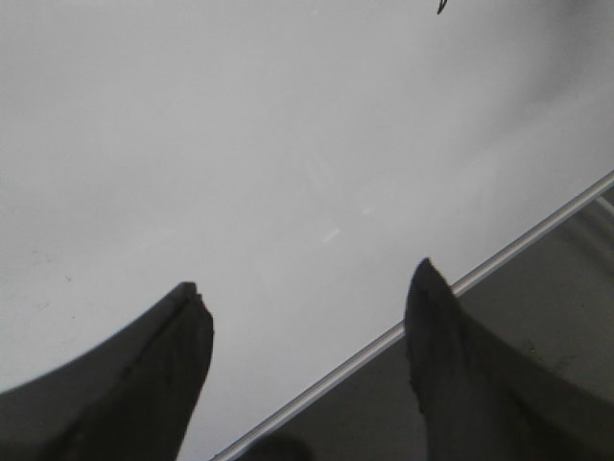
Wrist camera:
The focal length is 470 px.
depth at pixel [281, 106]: 0.339 m
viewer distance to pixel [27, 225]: 0.297 m
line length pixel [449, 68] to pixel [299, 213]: 0.168 m
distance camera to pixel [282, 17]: 0.317 m
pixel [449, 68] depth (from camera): 0.382 m
